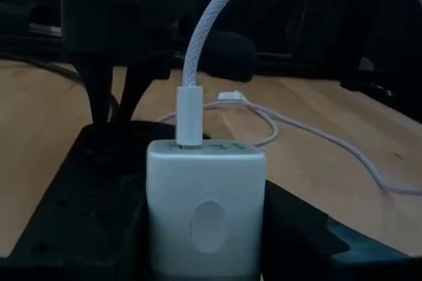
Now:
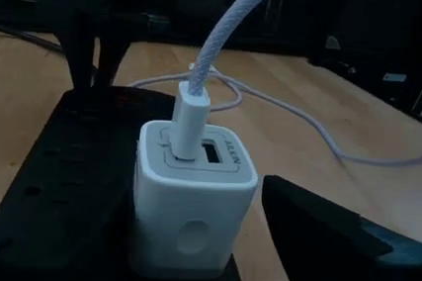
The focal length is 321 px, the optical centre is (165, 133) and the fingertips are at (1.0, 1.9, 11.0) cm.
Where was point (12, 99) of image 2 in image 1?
[38, 140]
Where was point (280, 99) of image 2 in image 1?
[315, 127]
